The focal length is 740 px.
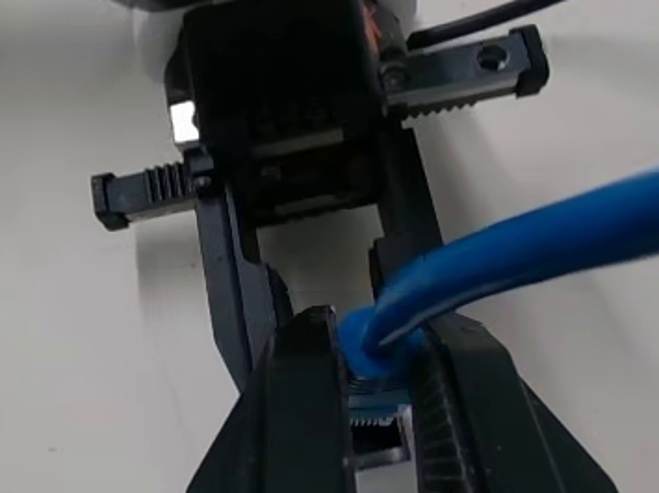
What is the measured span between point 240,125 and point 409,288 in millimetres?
77

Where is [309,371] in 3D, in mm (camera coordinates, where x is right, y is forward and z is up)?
(-2, 74, -13)

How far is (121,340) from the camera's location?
183 mm

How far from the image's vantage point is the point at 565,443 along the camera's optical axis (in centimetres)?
6.8

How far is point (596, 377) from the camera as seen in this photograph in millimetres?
169

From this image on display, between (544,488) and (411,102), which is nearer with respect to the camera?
(544,488)

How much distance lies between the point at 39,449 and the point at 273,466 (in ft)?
0.41

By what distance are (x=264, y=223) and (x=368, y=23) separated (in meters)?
0.05

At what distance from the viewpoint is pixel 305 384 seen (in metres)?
0.07

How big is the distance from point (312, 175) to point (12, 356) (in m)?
0.10

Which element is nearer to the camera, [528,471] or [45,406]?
[528,471]

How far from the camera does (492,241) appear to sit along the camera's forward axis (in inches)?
2.41

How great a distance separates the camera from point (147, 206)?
16.7 cm

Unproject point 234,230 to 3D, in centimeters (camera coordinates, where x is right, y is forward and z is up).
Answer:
(-1.8, 14.2, 0.3)

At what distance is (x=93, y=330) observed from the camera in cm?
18.6

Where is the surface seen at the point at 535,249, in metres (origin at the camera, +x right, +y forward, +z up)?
(0.016, 0.058, 0.000)

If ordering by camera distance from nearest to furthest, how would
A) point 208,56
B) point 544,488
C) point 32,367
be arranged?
point 544,488 < point 208,56 < point 32,367

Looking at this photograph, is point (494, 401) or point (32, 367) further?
point (32, 367)

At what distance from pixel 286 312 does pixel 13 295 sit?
0.09 m

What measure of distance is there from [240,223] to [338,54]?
0.123 feet

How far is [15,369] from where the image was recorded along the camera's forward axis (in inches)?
7.15

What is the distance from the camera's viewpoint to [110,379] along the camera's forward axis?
178 mm

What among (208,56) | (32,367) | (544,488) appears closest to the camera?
(544,488)
